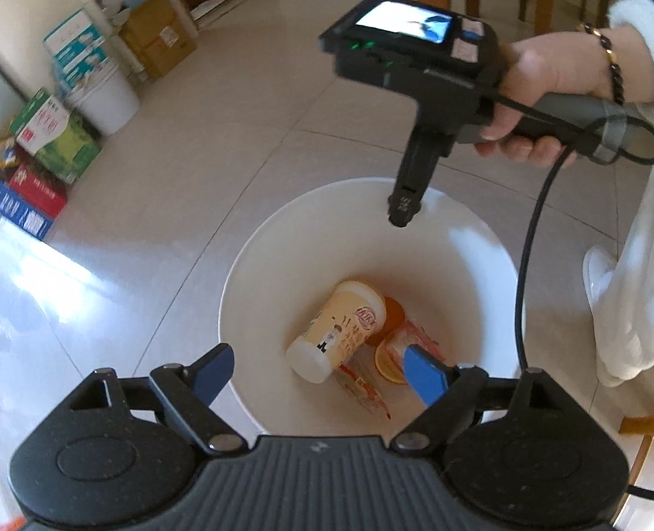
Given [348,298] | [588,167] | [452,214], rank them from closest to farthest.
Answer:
[452,214] → [348,298] → [588,167]

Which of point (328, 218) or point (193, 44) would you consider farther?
point (193, 44)

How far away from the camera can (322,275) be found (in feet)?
1.235

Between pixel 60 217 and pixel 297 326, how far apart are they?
1083 mm

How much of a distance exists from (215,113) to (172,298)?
1.864ft

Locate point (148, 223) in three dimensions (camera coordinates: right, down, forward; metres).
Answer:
(-0.445, -0.108, 0.704)

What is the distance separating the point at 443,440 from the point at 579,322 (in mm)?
515

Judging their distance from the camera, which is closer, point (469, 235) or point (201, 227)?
point (469, 235)

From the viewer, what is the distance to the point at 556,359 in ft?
1.271

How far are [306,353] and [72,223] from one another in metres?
0.979

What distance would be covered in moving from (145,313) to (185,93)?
807mm

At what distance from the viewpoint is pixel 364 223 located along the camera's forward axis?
330 mm

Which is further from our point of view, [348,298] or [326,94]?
[326,94]

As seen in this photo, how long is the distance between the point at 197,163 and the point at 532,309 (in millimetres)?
804

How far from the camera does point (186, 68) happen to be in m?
1.057

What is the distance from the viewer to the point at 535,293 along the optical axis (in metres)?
0.440

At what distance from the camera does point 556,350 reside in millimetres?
393

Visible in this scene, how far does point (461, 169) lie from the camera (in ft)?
1.895

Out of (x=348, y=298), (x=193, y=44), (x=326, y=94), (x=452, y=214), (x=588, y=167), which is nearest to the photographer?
(x=452, y=214)

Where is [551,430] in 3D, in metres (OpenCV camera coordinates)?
(0.053, 0.038, 0.053)

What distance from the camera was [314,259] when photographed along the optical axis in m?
0.351

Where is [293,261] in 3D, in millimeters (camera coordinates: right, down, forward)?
(-34, -4, 327)

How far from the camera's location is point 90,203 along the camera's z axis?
826 millimetres
